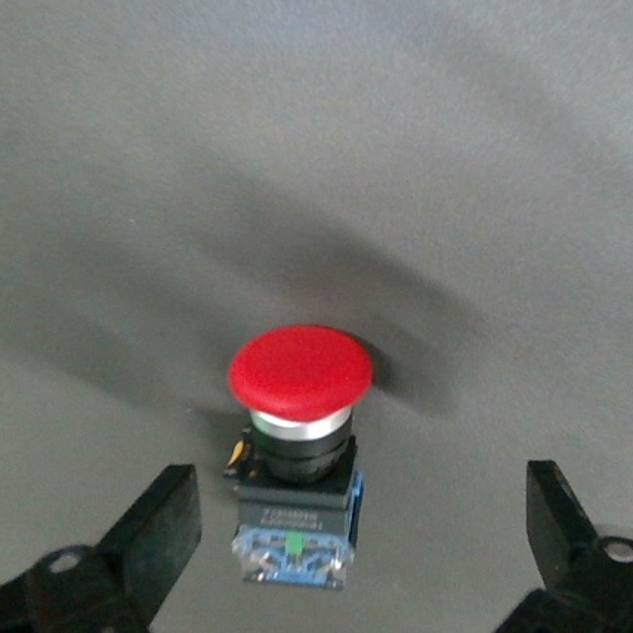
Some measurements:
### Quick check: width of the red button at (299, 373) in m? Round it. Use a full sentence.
The red button at (299, 373) is roughly 0.04 m across.

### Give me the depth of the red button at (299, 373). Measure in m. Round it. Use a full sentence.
Seen from the camera, the red button at (299, 373) lies at a depth of 0.15 m.

